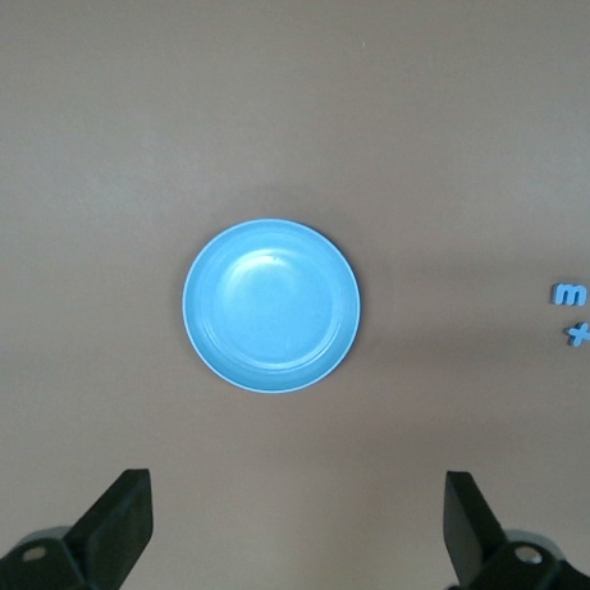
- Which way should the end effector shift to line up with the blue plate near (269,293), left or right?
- left
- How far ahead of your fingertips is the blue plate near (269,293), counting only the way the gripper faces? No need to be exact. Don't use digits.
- forty-two centimetres
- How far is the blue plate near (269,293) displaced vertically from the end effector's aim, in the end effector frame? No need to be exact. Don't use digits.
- up: five centimetres
